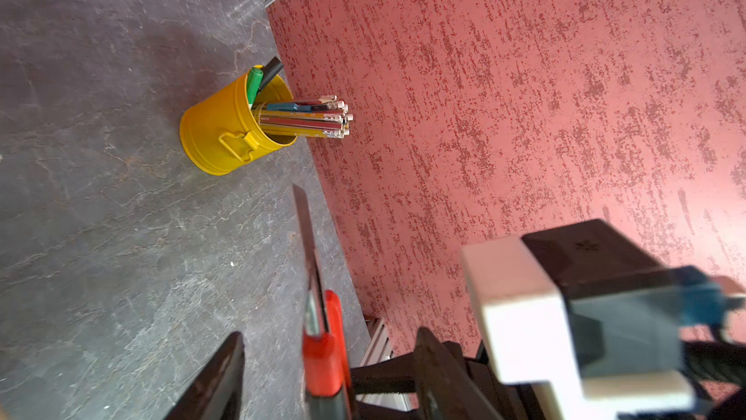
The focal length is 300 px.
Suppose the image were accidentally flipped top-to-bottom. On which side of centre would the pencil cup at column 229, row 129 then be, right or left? left
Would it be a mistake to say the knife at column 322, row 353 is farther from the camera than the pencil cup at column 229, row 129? yes
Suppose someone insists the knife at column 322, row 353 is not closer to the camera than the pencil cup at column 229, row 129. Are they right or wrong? wrong
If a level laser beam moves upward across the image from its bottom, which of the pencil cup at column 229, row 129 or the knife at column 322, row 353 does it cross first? the knife
